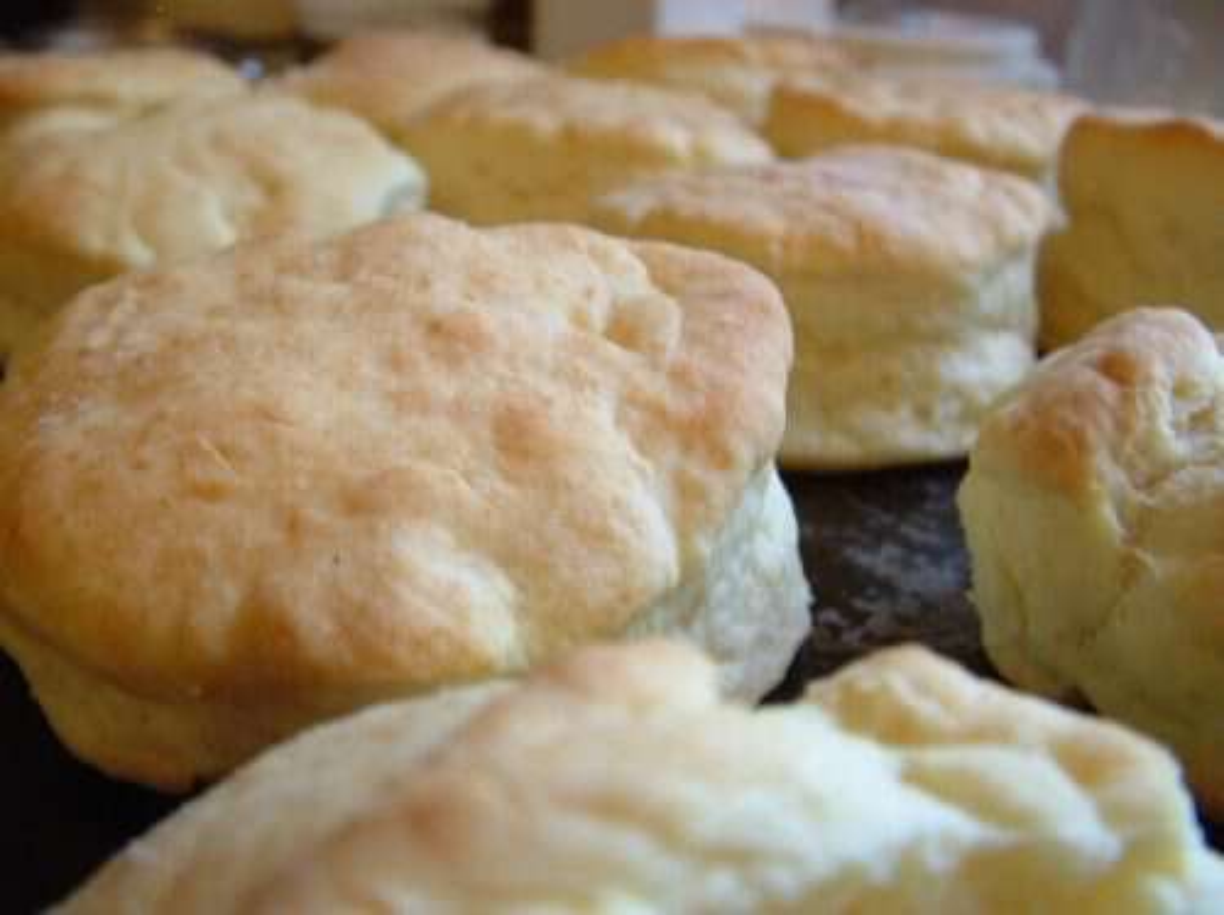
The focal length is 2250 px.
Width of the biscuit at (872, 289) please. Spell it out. six centimetres
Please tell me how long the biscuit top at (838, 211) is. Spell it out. seven centimetres
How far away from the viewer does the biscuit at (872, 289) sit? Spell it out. thirty-two centimetres
